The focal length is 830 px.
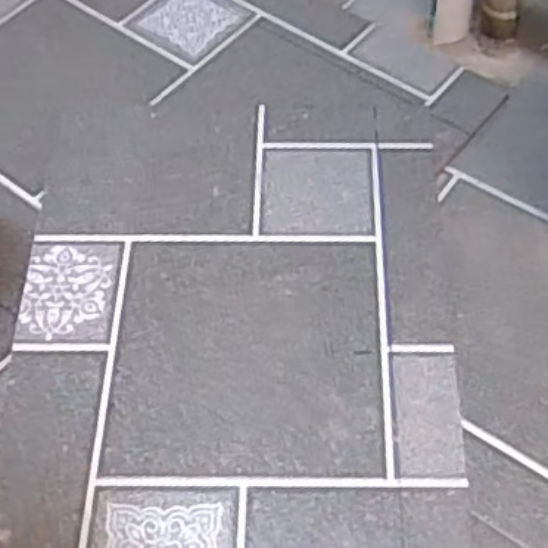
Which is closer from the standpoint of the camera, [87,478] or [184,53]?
[87,478]

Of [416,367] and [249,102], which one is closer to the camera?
[416,367]

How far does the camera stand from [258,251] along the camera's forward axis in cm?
65.6

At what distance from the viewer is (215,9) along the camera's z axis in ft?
2.71

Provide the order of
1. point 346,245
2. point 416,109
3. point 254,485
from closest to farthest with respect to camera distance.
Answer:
point 254,485 < point 346,245 < point 416,109

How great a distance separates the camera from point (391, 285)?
2.067 ft

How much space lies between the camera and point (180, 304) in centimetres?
62.9

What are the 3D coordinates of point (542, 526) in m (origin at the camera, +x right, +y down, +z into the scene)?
(0.178, 0.167, 0.544)

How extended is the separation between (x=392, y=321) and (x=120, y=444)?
0.21 metres

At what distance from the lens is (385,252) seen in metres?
0.65

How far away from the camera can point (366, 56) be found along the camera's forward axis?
2.589 feet

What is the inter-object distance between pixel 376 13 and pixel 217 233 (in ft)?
1.04

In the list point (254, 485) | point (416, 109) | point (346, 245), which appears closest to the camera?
point (254, 485)

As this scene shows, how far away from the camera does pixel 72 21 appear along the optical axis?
826mm

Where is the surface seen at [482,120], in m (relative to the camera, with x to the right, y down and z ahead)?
(0.189, -0.139, 0.745)

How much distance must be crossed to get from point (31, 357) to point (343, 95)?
354 millimetres

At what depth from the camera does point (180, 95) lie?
0.76 meters

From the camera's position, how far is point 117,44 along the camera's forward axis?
2.636 ft

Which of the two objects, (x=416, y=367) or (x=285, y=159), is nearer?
(x=416, y=367)

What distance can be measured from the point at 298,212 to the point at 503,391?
0.697 feet

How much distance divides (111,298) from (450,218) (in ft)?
0.92

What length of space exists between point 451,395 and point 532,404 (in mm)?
63

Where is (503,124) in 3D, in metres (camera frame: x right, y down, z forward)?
(0.207, -0.135, 0.743)
